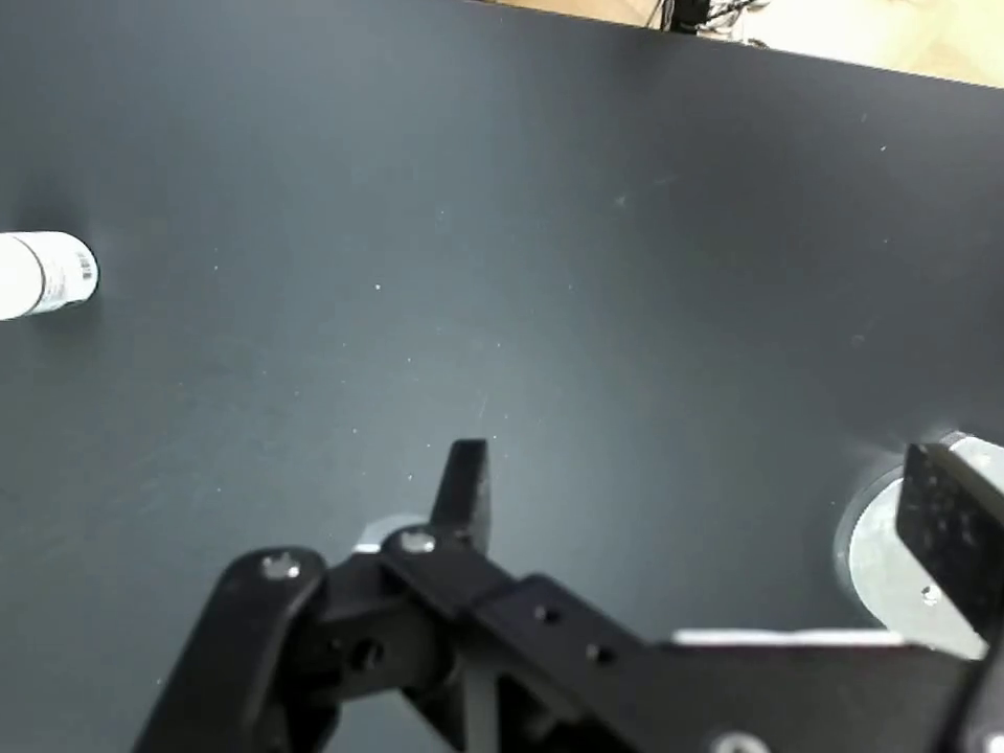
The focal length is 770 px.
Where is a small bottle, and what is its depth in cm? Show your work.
Pixel: (5, 275)
Edge pixels: (12, 233), (12, 318)
Size in the image = 318 − 233 = 85 px
True size ≈ 5.6 cm
Distance from the camera = focal length × true size / size in the image = 770 × 5.6 / 85 = 50.7 cm
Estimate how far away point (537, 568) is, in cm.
62.7
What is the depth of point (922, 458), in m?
0.154
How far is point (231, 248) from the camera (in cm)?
57.6
